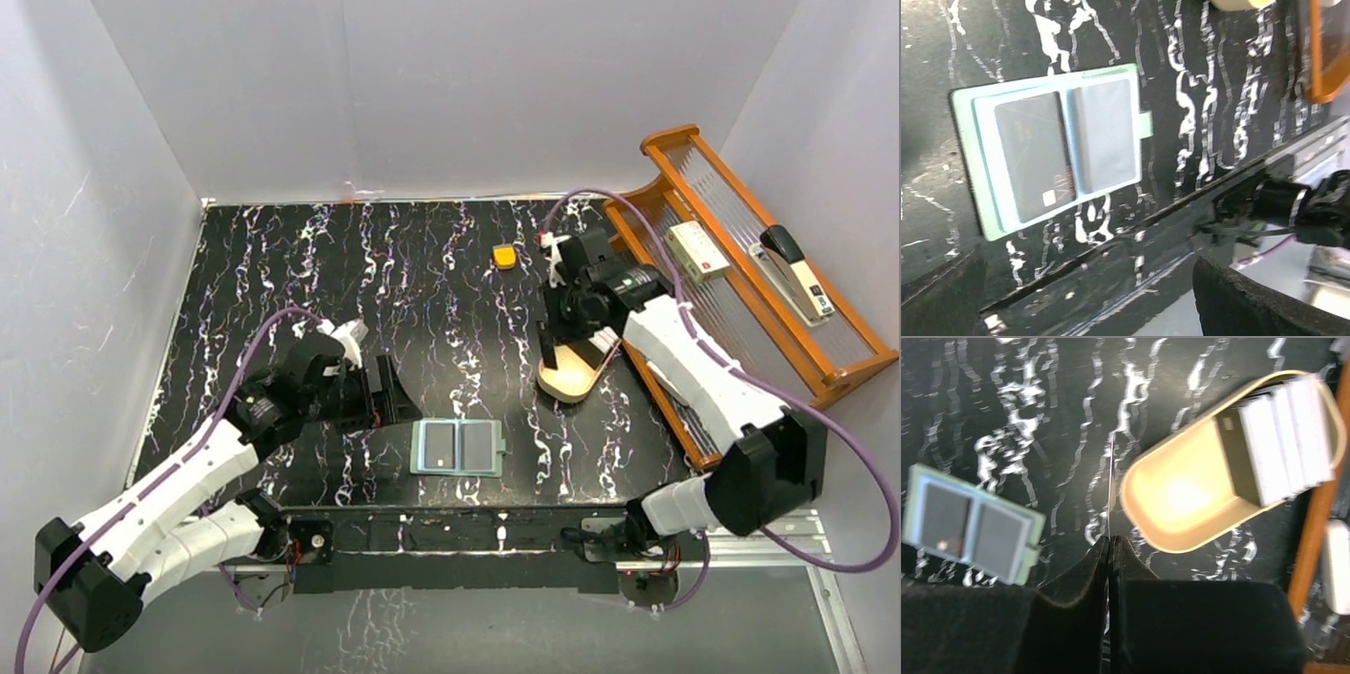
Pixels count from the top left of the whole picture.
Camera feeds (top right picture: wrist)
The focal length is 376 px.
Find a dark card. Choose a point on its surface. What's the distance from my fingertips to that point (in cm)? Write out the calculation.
Where the fingertips would meet: at (1087, 255), depth ≈ 14.9 cm
Dark card: at (1033, 152), depth ≈ 26.5 cm
Ahead = object depth − fingertip depth = 26.5 − 14.9 = 11.6 cm
Right of the fingertips ≈ -4.0 cm
Down from the fingertips ≈ -5.8 cm
Straight-line distance = √(ahead² + right² + down²) = √(11.6² + (-4.0)² + (-5.8)²) = 13.6 cm
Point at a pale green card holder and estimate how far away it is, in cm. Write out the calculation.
Location: (1055, 148)
Edge pixels: (1040, 77), (1071, 206)
Size in the image = √((1071 − 1040)² + (206 − 77)²) = 133 px
True size ≈ 9.9 cm
Distance from the camera = focal length × true size / size in the image = 376 × 9.9 / 133 = 28.0 cm
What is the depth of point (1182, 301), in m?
0.469
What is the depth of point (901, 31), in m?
0.204
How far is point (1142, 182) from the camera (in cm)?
36.2
